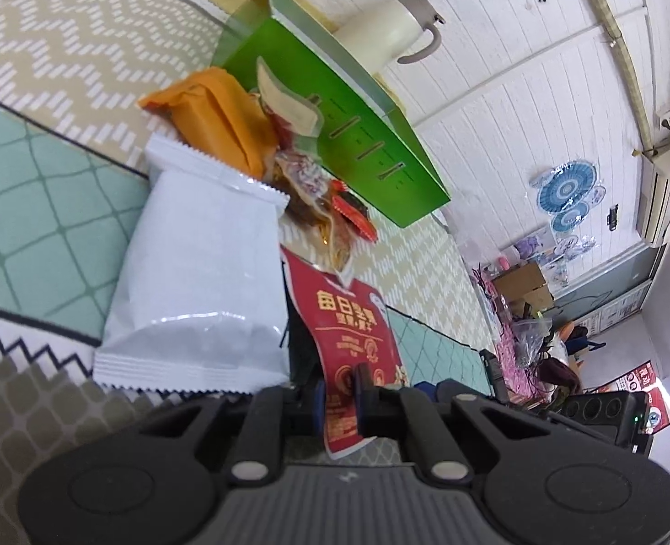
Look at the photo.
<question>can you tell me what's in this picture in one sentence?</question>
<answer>a black gripper is over a patterned tablecloth with several snack packets, a green box and a cream jug on it, with a cluttered room in the background.</answer>
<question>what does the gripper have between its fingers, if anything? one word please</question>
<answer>pouch</answer>
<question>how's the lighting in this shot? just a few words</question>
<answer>bright and fairly even</answer>
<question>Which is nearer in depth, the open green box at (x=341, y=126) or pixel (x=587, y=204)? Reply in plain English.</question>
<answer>Should be the open green box at (x=341, y=126).</answer>
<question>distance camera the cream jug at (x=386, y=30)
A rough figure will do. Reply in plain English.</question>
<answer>It's about 0.55 metres away.</answer>
